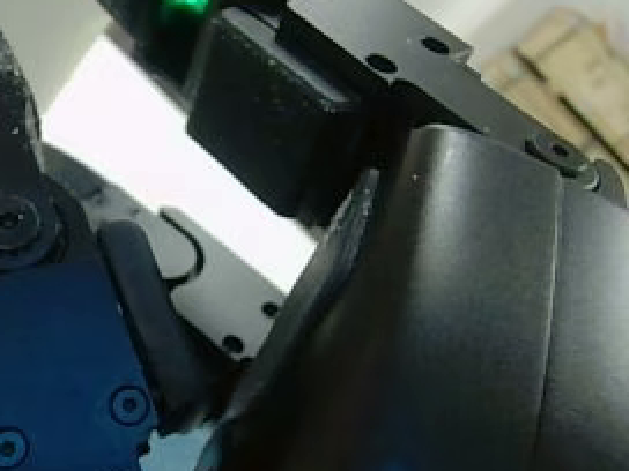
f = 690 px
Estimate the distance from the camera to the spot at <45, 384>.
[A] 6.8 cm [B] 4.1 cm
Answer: A
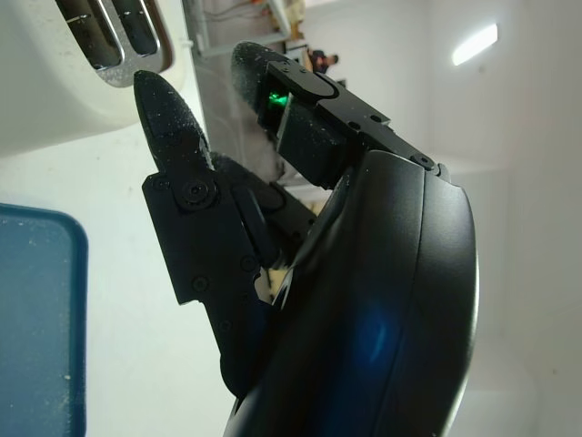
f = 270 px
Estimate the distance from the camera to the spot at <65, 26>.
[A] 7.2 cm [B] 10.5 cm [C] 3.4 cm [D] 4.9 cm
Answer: B
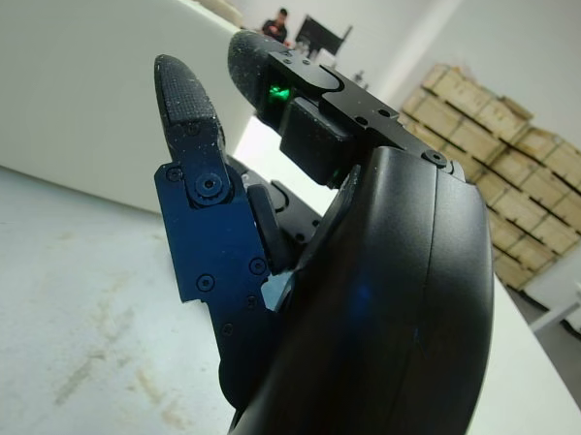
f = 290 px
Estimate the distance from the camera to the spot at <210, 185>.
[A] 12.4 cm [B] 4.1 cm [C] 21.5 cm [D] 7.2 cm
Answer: D
